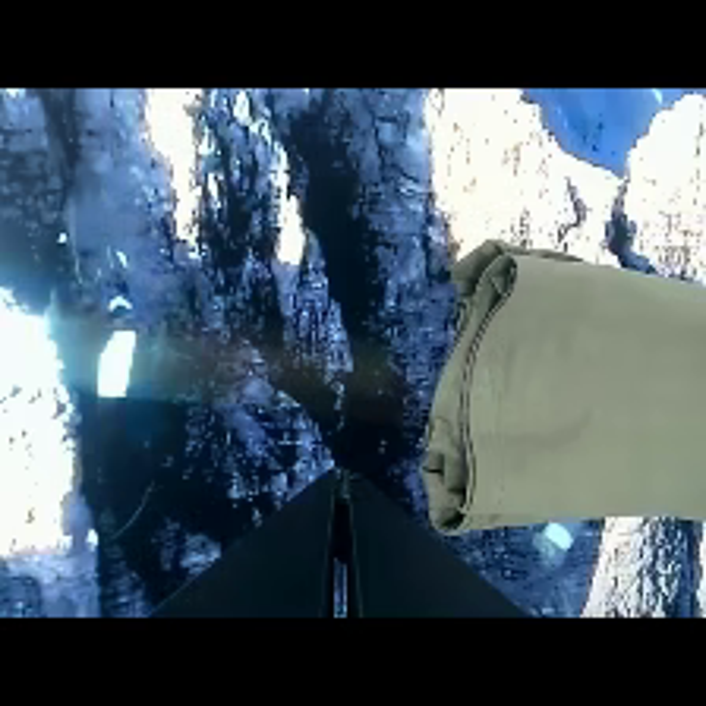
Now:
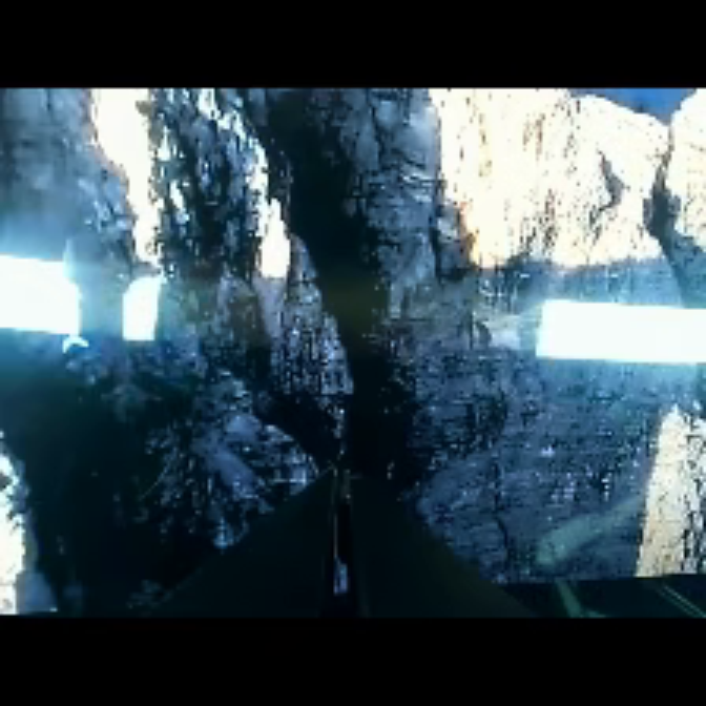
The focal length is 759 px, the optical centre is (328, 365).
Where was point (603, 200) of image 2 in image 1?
[570, 219]
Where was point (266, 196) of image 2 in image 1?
[286, 193]
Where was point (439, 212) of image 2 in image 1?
[430, 221]
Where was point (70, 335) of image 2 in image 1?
[117, 297]
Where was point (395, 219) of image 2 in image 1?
[392, 223]
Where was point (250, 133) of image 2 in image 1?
[275, 139]
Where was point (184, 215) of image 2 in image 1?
[217, 203]
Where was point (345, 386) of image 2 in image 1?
[345, 364]
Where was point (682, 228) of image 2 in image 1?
[637, 248]
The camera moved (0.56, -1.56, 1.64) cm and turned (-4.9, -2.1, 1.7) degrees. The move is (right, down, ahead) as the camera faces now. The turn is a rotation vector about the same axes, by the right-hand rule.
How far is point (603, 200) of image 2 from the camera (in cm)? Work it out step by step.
Same point in image 1: (570, 219)
Lens distortion: small
Corrected for the turn = (570, 219) rotated by (4.9, 2.1, -1.7) degrees = (601, 140)
Disparity in y = 140 - 200 = -60 px
Pixels from centre = 140 - 365 = -225 px
Depth = (focal length · move down - pixels from centre · move ahead) / disparity = (759 · (-1.56) - (-225) · 1.64) / (-60) = (-1184.04 - (-369)) / (-60) = -815.04 / (-60) = 13.6 cm
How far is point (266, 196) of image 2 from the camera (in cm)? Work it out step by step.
Same point in image 1: (286, 193)
Lens distortion: small
Corrected for the turn = (286, 193) rotated by (4.9, 2.1, -1.7) degrees = (307, 125)
Disparity in y = 125 - 196 = -71 px
Pixels from centre = 125 - 365 = -240 px
Depth = (focal length · move down - pixels from centre · move ahead) / disparity = (759 · (-1.56) - (-240) · 1.64) / (-71) = (-1184.04 - (-393.6)) / (-71) = -790.44 / (-71) = 11.1 cm
